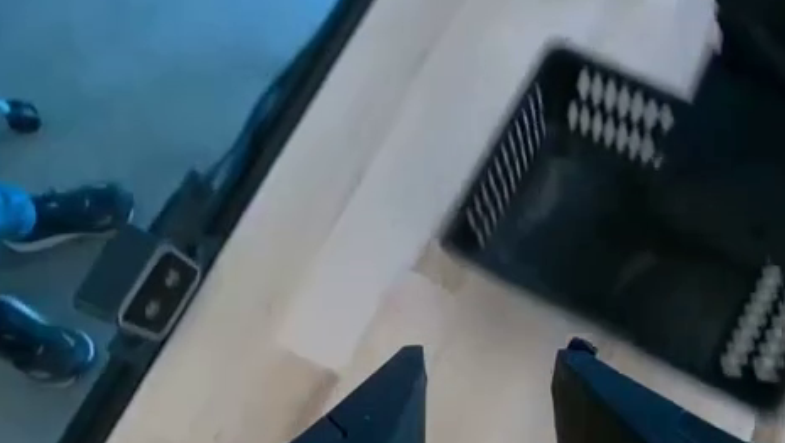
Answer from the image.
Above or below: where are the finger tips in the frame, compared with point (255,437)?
The finger tips appear above point (255,437) in the frame.
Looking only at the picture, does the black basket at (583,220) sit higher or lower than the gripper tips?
The black basket at (583,220) is higher in the picture.
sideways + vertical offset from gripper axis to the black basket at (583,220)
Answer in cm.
To center the black basket at (583,220) on the tool axis, the gripper moves 7.5 centimetres to the right and 2.9 centimetres down.
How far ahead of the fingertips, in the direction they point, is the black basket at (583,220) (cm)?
Only counting the approach direction, the black basket is forward of the fingertip plane by 22.1 centimetres.
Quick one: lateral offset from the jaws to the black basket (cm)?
The side offset from the fingertips to the black basket works out to 7.5 centimetres to the right.
